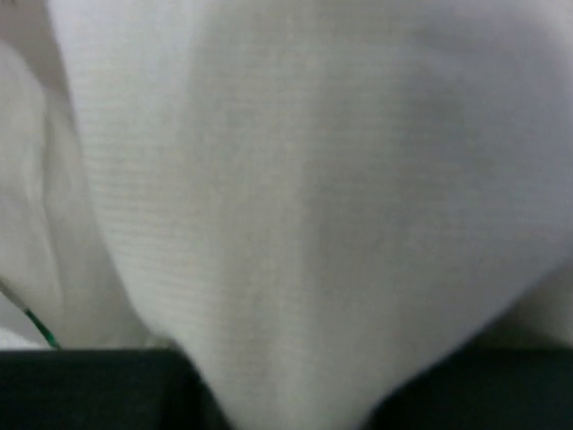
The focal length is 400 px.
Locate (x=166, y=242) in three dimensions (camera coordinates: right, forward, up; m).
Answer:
(-0.018, 0.060, -0.004)

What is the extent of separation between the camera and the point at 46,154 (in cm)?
16.4

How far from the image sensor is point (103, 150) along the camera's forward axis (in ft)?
0.203

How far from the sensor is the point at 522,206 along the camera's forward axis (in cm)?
5.7

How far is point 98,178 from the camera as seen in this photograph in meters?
0.063

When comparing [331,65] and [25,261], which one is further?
[25,261]

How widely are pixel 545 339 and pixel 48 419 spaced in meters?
0.070

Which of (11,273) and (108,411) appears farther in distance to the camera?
(11,273)

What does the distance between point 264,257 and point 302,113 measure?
2.0 cm

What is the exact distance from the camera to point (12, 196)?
0.516ft

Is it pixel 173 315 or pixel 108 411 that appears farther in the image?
pixel 173 315

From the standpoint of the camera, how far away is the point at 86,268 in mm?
202

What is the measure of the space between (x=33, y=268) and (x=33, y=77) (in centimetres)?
7.9

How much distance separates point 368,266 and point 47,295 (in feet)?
0.578

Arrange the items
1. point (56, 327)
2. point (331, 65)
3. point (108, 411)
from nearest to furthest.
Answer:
point (108, 411)
point (331, 65)
point (56, 327)

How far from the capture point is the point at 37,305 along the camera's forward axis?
0.579 feet

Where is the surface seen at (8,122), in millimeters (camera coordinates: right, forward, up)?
(-101, 146, 34)

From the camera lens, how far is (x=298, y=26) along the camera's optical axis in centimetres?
5.4

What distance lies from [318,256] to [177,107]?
1.15 inches

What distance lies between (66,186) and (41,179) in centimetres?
1.3

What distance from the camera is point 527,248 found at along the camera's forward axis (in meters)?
0.058

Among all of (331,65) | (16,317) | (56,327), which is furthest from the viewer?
(56,327)

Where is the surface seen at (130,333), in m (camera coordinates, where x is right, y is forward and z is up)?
(-0.099, 0.250, -0.075)
